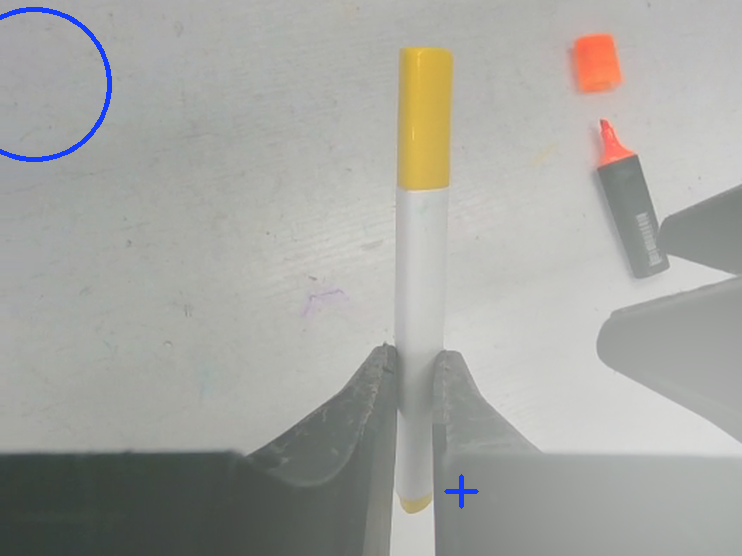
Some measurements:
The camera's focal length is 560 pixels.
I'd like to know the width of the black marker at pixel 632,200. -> 26 mm
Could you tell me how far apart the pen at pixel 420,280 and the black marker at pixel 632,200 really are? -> 242 mm
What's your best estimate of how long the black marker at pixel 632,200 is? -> 100 mm
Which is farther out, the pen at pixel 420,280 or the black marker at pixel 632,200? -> The black marker
